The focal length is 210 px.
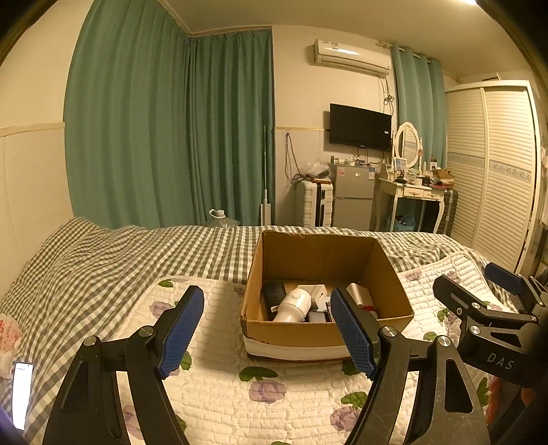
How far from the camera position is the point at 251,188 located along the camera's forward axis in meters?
2.288

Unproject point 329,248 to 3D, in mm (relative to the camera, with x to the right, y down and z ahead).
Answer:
(117, 27, 375)

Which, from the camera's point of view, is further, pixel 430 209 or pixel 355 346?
pixel 430 209

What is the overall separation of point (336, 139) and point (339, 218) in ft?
2.742

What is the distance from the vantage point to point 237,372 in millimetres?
245

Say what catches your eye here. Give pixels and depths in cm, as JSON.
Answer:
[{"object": "checked sheet", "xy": [103, 253], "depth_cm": 43.0}, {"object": "dark cylinder", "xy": [274, 294], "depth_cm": 36.1}, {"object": "quilt", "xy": [212, 394], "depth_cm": 20.4}]

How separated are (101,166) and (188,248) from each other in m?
0.896

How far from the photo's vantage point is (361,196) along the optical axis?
1.821 m

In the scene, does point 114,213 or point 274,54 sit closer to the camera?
point 114,213

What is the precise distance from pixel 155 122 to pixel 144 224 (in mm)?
810

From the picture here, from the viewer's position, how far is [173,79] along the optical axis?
4.781 ft

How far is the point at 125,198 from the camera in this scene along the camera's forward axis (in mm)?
1105

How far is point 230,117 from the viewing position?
6.531 feet

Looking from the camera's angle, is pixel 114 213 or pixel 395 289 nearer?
pixel 395 289

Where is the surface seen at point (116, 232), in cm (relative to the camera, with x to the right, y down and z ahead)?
(-51.6, -0.4, 59.6)

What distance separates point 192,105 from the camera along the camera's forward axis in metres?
1.869

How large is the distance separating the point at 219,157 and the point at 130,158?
3.903ft

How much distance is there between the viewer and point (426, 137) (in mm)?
1769
